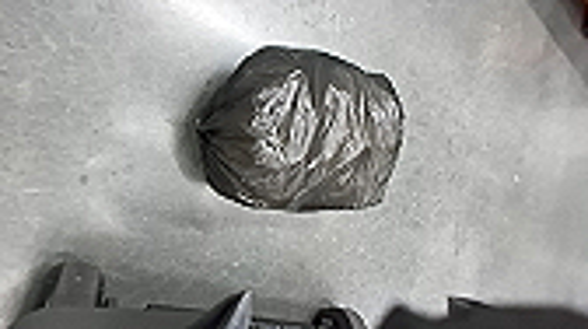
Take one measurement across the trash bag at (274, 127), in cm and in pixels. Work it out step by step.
Physical size ≈ 32.7 cm
Edges: (197, 127), (400, 127)
Apparent size = 400 − 197 = 203 px
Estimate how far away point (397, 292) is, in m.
0.981
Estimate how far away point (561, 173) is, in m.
1.514
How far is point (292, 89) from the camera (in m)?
0.464
